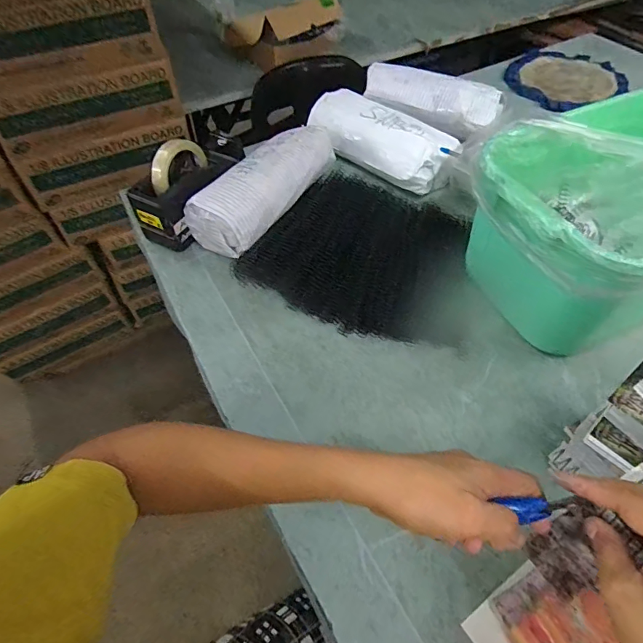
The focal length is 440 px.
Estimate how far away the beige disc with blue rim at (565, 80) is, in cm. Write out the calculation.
Edge pixels: (503, 72), (627, 92)
Real span ≈ 27.9 cm
Span in the image = √((627 − 503)² + (92 − 72)²) = 126 px
Distance from the camera = focal length × real span ÷ span in the image = 440 × 27.9 ÷ 126 = 97.4 cm
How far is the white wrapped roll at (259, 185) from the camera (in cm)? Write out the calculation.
Edge pixels: (198, 243), (325, 130)
Real span ≈ 26.9 cm
Span in the image = √((325 − 198)² + (243 − 130)²) = 170 px
Distance from the camera = focal length × real span ÷ span in the image = 440 × 26.9 ÷ 170 = 69.6 cm
